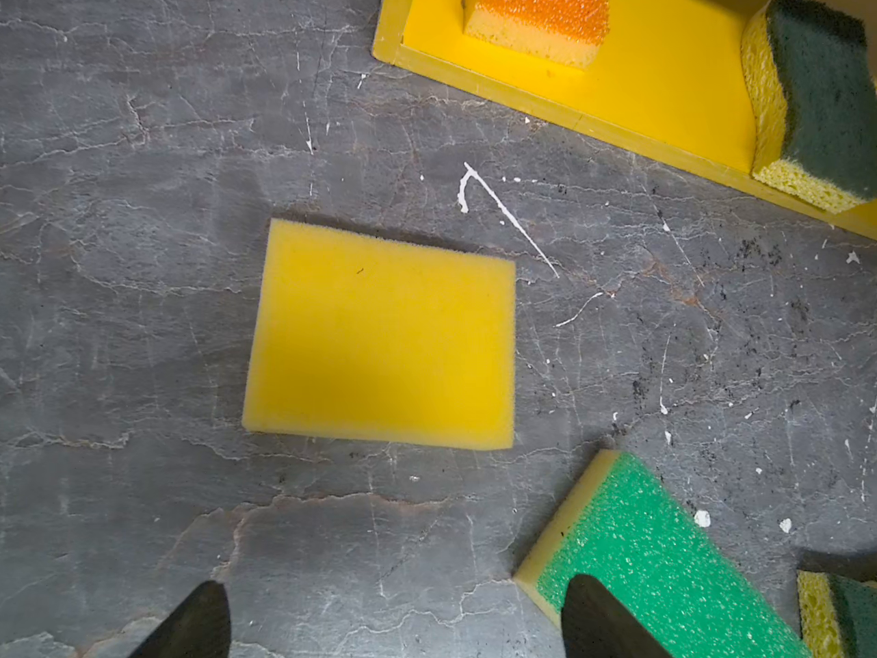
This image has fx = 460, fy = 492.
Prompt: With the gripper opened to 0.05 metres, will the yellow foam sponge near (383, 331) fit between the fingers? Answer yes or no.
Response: no

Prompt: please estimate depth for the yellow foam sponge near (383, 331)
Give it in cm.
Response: The depth is 16.8 centimetres.

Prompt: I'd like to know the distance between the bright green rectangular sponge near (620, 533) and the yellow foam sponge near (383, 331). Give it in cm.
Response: Straight line: 12.3 centimetres.

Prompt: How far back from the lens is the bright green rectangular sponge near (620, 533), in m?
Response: Estimated at 0.186 metres.

